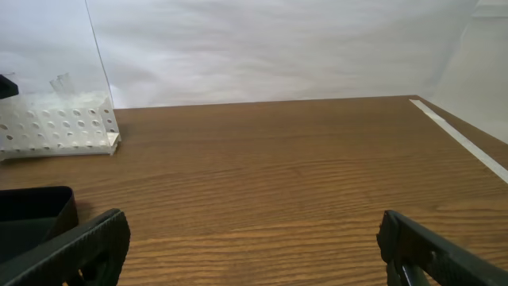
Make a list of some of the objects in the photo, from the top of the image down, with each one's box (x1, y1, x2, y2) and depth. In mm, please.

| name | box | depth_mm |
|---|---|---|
| white perforated basket | [0, 92, 120, 160] | 406 |
| black plastic bin | [0, 187, 79, 264] | 317 |

